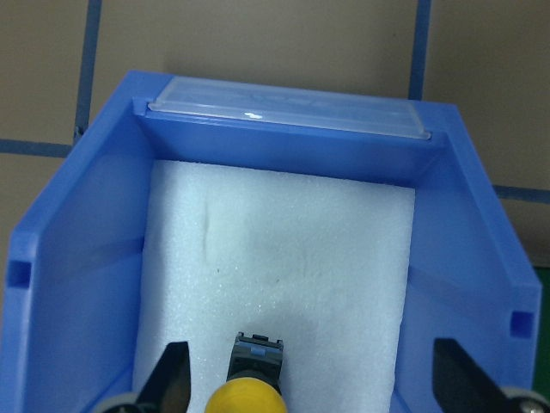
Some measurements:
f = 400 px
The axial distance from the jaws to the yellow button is 0.6 in.
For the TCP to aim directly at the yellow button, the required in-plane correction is 1.1 in left and 1.1 in down.
